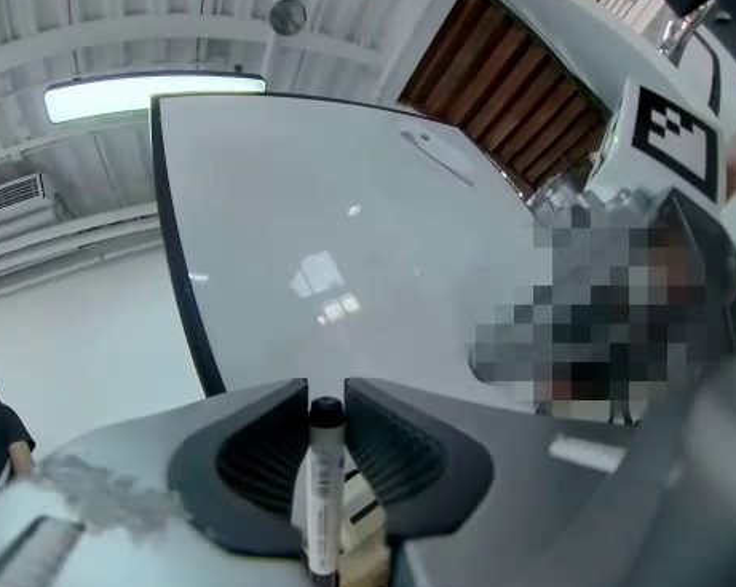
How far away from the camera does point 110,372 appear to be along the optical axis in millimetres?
1064

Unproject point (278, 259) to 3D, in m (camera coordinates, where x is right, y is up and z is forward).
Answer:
(-0.115, 0.043, 0.295)

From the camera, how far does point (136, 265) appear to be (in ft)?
4.37

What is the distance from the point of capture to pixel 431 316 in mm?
405

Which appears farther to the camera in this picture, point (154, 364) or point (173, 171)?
point (154, 364)

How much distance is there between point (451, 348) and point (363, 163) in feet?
1.32

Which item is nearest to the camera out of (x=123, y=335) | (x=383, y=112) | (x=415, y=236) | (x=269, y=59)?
(x=415, y=236)

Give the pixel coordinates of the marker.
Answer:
(320, 503)

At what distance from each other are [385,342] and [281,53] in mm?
1704

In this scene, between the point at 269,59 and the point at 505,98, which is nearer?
the point at 269,59

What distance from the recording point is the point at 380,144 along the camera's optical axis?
0.55 metres

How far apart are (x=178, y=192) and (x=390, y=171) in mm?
438

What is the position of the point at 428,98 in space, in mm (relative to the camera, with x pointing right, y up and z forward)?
(647, 1759, 1816)

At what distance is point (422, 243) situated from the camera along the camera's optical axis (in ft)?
1.53

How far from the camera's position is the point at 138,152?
971mm

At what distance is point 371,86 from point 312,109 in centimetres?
159.8

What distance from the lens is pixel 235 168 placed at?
0.31 meters

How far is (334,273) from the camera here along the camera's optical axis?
33.6 cm
